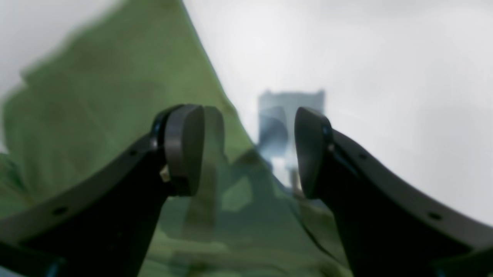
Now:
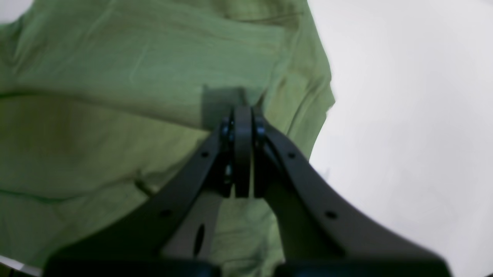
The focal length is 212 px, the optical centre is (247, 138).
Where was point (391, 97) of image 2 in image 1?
out of view
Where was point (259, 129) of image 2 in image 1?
on the gripper
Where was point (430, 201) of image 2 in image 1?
out of view
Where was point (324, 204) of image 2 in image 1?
on the gripper
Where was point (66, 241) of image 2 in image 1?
out of view
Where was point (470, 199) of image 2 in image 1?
out of view
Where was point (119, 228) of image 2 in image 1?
on the gripper
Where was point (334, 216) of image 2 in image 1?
on the gripper
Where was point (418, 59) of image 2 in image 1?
out of view
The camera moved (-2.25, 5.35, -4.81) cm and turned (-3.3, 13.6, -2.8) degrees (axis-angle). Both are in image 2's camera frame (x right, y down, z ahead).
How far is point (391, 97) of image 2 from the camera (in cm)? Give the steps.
Same point in image 1: out of view, so can't triangulate
Estimated depth ≈ 19.9 cm
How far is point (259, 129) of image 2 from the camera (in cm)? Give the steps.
Same point in image 1: it moves with the camera, so can't triangulate
Estimated depth ≈ 9.6 cm
